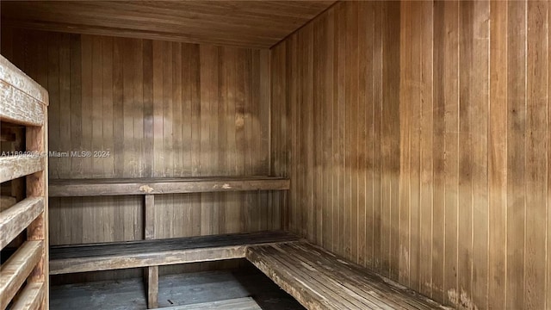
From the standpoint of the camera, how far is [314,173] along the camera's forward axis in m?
2.87

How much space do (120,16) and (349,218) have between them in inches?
87.6

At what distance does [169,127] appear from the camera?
3459 millimetres

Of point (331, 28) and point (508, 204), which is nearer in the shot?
point (508, 204)

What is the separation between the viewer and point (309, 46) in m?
2.91

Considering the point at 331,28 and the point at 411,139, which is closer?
the point at 411,139

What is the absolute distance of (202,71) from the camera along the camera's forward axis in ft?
11.7

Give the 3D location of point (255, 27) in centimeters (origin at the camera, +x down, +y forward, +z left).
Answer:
(-105, 311, 17)

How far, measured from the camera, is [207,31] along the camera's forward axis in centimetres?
318

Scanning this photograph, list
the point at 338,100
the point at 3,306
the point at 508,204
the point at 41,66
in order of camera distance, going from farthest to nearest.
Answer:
the point at 41,66
the point at 338,100
the point at 508,204
the point at 3,306

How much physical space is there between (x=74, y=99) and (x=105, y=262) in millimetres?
1449

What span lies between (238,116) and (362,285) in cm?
220

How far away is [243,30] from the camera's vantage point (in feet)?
10.4

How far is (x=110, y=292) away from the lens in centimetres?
306

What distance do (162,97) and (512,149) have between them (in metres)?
2.84

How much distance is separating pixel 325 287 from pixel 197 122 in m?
2.11

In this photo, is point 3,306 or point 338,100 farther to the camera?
point 338,100

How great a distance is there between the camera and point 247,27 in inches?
122

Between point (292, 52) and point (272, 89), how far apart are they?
1.79 feet

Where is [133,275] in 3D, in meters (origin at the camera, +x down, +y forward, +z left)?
(1.08, 3.39, 1.28)

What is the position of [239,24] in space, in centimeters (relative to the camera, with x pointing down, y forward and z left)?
(-105, 304, 29)

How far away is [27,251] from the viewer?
1.49 m

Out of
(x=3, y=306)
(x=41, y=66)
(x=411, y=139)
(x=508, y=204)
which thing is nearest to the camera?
(x=3, y=306)
